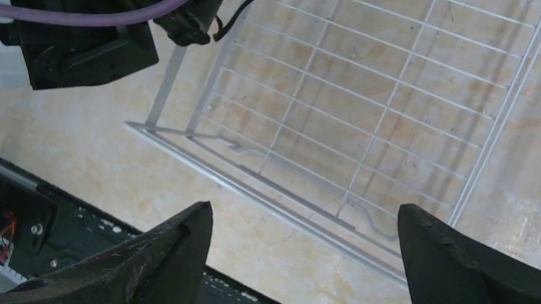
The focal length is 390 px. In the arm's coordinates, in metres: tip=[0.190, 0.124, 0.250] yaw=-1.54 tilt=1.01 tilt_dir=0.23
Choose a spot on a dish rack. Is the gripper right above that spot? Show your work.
Dish rack: pixel (360, 94)
Going straight down, the gripper lands at: (384, 196)
Error right in the image: about -0.022 m
Error up in the image: about 0.101 m
Image right, in the arm's axes = (cos(yaw), sin(yaw)) = (cos(-1.54), sin(-1.54)) = (0.031, -1.000)
Image up, in the arm's axes = (-sin(yaw), cos(yaw)) = (1.000, 0.031)
Move = error right * image right + error up * image up = -0.022 * (0.031, -1.000) + 0.101 * (1.000, 0.031) = (0.100, 0.025) m
Target = tip + move = (0.190, 0.124) + (0.100, 0.025) = (0.290, 0.149) m
Distance to move = sqrt(0.100^2 + 0.025^2) = 0.103 m
Lined up (within 0.02 m)? 0.103 >= 0.02, so no
